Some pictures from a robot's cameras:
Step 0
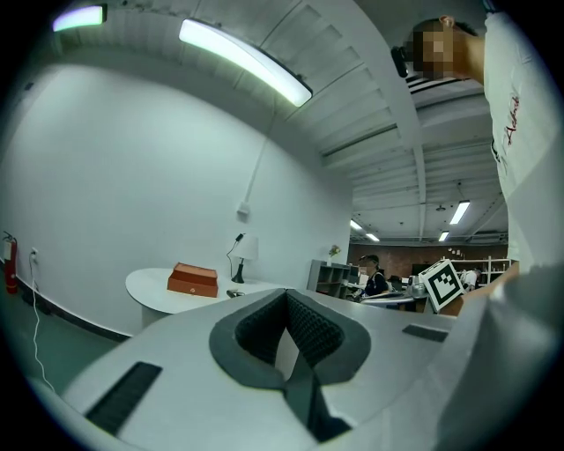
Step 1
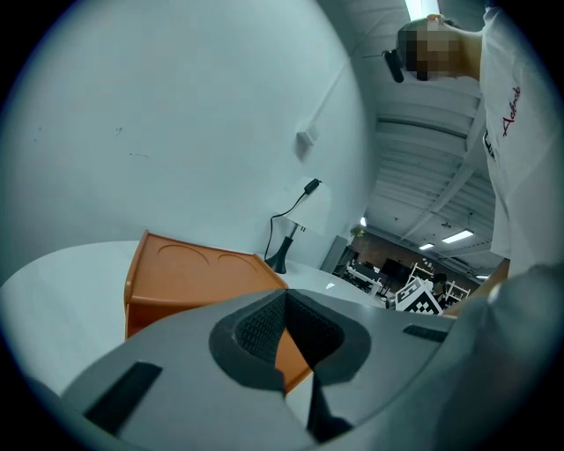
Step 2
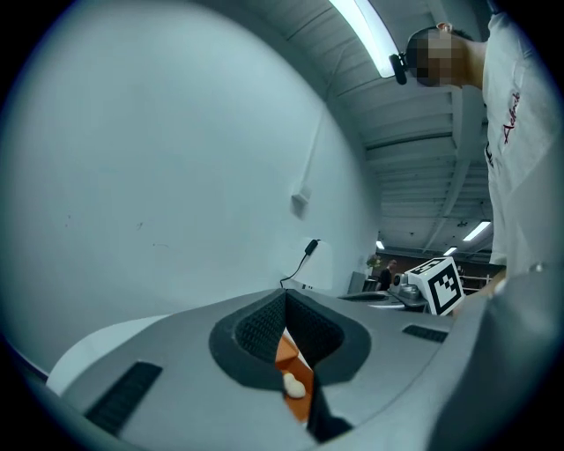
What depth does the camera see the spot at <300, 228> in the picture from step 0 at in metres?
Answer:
About 1.53 meters
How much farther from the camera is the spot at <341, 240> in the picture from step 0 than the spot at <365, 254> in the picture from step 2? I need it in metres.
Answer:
0.61 meters
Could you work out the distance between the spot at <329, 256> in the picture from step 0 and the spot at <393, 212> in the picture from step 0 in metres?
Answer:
About 2.77 meters
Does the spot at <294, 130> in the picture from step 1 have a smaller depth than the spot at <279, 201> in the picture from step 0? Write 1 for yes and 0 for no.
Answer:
1
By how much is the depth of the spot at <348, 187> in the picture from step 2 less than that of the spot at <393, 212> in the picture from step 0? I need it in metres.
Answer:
1.95 meters
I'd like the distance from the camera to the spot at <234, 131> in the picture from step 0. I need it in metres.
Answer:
About 1.08 meters
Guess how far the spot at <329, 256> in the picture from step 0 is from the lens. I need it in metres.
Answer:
About 1.76 meters
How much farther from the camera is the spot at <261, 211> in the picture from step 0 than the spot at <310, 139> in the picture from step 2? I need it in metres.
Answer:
0.52 meters
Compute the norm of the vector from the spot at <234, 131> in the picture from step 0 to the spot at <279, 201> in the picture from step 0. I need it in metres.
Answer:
About 0.82 meters
